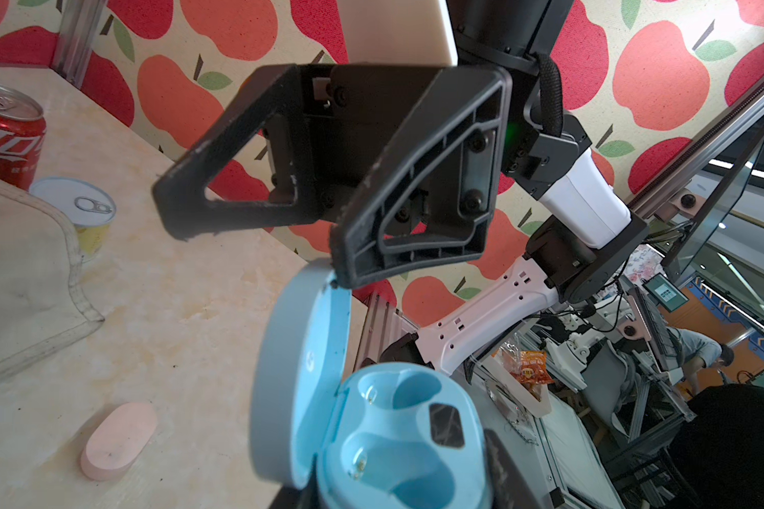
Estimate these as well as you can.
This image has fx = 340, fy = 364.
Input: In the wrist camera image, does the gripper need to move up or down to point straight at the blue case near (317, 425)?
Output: up
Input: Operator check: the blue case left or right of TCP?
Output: left
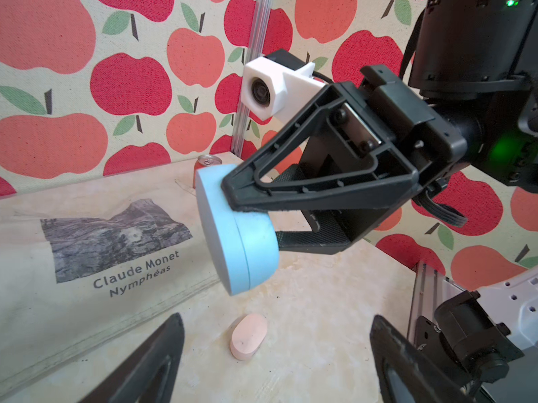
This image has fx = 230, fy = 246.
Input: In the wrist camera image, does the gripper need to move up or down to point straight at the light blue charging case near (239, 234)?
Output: up
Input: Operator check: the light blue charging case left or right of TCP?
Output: left
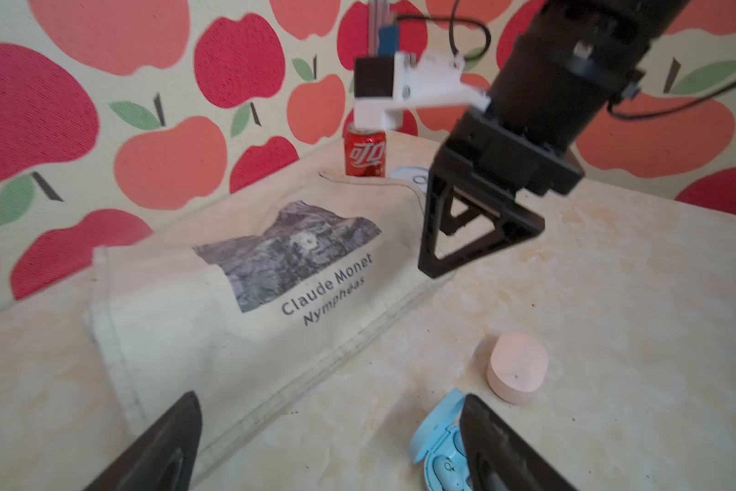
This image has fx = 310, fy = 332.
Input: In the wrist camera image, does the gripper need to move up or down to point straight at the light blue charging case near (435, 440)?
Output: down
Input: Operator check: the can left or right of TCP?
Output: right
